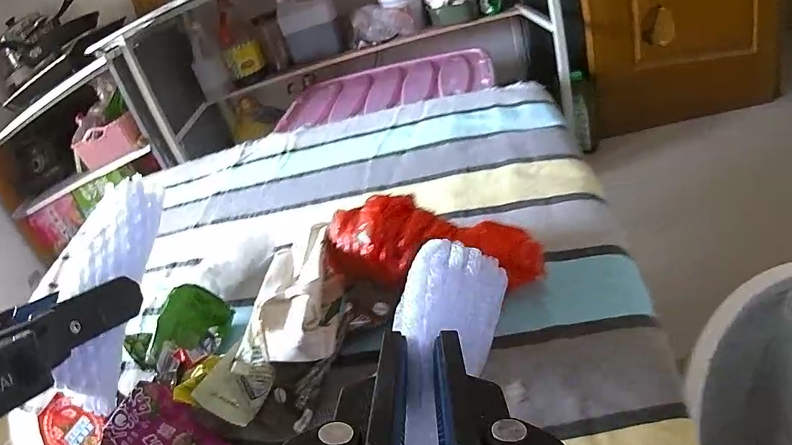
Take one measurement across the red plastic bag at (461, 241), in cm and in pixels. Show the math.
Real size ≈ 10.6 cm
Endpoints: (328, 239), (538, 243)
Size in pixels = sqrt((538 - 328)^2 + (243 - 239)^2) = 210 px
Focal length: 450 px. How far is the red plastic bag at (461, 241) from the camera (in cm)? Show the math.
Depth = focal length * real size / size in pixels = 450 * 10.6 / 210 = 22.7 cm
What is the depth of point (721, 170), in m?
0.978
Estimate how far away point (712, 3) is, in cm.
94.4
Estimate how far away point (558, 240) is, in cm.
24.5
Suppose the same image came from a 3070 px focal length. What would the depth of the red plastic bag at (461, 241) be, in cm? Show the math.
Depth = focal length * real size / size in pixels = 3070 * 10.6 / 210 = 155.0 cm
